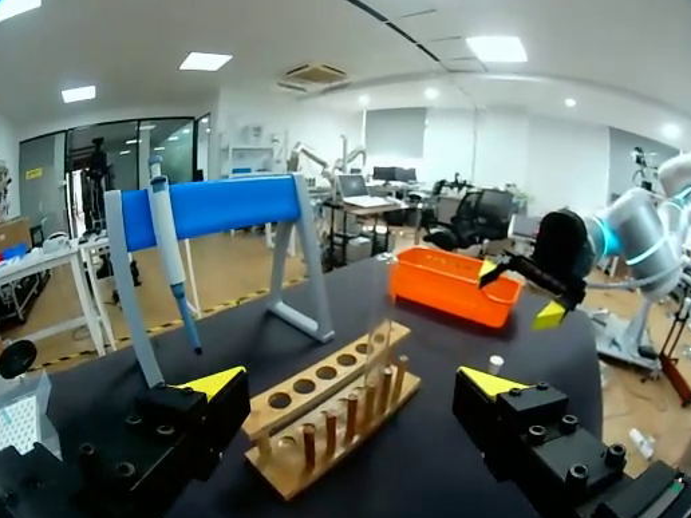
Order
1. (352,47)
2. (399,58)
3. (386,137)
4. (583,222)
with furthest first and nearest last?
1. (386,137)
2. (399,58)
3. (352,47)
4. (583,222)

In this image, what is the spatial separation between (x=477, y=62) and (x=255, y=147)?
12.191 feet

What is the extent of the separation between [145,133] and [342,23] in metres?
4.323

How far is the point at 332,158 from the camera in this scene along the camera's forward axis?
5.961 meters

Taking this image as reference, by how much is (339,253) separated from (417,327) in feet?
7.749

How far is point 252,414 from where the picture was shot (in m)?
0.210

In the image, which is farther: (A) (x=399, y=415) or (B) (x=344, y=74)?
(B) (x=344, y=74)

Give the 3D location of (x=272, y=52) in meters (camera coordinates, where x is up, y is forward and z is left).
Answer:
(2.629, 2.833, 0.934)

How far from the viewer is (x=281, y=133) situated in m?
4.930

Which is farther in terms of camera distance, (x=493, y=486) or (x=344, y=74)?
(x=344, y=74)

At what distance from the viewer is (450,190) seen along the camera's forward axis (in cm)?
432.3

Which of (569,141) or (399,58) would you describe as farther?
(569,141)

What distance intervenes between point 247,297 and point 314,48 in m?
2.993

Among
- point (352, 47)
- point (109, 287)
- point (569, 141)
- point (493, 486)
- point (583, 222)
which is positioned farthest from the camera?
point (569, 141)

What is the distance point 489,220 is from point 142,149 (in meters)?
5.975

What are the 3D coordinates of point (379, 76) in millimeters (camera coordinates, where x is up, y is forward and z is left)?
(2880, 3805, -523)

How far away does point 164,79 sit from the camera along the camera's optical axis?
2.993 m

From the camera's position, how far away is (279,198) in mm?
406

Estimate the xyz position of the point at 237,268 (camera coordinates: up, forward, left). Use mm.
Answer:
(-97, 2930, 1166)

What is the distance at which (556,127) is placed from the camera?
11.447 feet

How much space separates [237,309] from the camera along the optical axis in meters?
0.557

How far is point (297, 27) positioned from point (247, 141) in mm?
2600

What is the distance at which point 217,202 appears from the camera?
0.336 m
